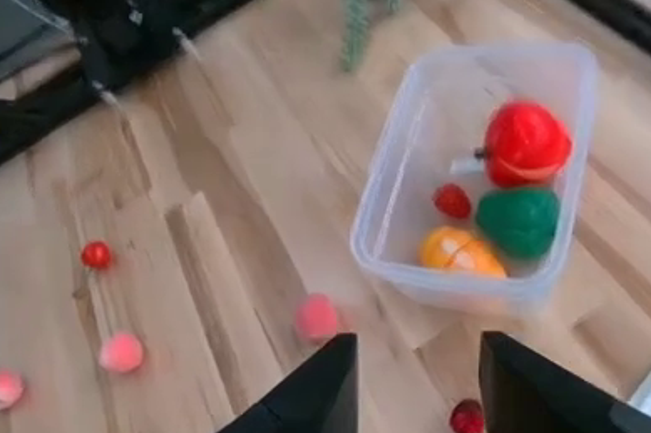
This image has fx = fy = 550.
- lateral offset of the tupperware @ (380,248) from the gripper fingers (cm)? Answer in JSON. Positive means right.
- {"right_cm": -0.7}
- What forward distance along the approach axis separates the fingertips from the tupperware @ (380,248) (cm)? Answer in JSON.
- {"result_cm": 22.2}
